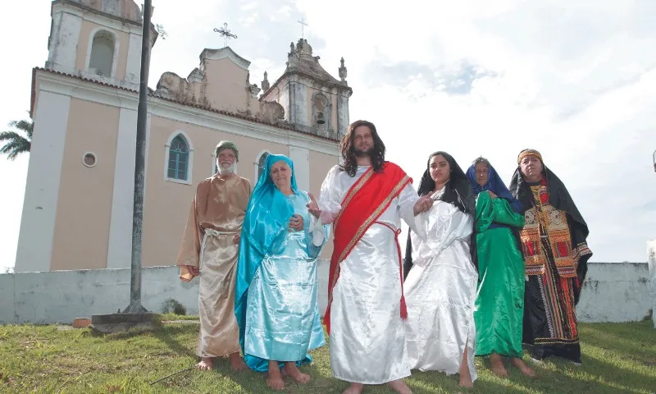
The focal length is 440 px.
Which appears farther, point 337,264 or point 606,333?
point 606,333

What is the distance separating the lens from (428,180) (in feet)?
14.0

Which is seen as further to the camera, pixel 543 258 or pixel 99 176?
pixel 99 176

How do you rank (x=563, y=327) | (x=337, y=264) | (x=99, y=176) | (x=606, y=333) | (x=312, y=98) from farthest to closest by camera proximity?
(x=312, y=98)
(x=99, y=176)
(x=606, y=333)
(x=563, y=327)
(x=337, y=264)

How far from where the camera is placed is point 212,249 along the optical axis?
425 cm

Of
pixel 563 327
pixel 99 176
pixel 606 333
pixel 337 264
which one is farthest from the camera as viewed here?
pixel 99 176

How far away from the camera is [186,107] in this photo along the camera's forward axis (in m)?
14.9

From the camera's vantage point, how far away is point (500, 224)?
430cm

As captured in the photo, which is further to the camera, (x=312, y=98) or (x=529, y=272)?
(x=312, y=98)

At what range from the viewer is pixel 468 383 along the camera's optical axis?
347 centimetres

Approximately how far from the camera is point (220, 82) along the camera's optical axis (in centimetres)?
1655

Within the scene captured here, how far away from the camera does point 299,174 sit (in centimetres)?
1683

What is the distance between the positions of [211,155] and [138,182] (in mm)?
8579

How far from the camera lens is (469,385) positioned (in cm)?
345

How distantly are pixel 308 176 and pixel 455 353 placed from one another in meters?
13.8

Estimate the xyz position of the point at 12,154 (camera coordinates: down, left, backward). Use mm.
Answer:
(-2493, 18610, -26188)

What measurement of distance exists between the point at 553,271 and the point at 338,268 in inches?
105

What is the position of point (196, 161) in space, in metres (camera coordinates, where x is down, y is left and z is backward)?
(-1.20, 4.42, -14.91)

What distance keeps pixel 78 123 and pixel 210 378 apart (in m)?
12.1

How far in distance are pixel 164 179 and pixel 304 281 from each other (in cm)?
1160

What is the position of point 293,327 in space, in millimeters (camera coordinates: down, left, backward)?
(1041, 279, -3555)

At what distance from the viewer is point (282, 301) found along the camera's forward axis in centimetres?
358

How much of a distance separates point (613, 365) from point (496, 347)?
4.83 ft
